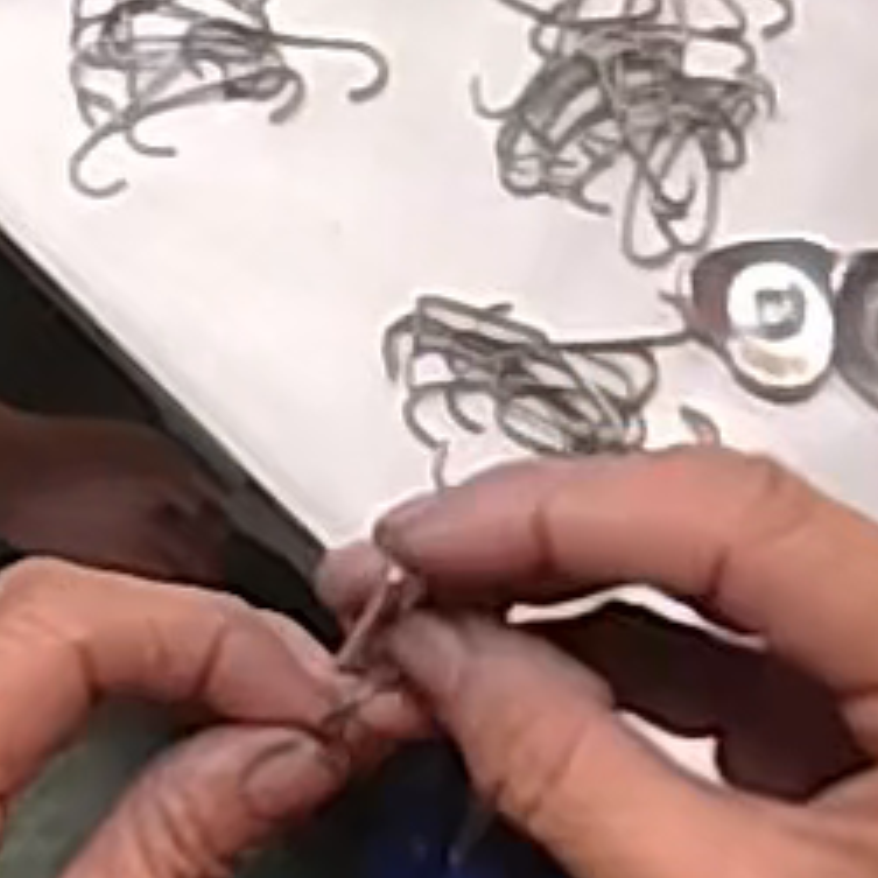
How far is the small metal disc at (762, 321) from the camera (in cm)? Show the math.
Endpoints: (768, 239), (769, 401)
Real size ≈ 3.5 cm
Size in the image = √((769 − 768)² + (401 − 239)²) = 162 px
Focal length ≈ 2190 px
Distance from the camera = focal length × real size / size in the image = 2190 × 3.5 / 162 = 47.3 cm
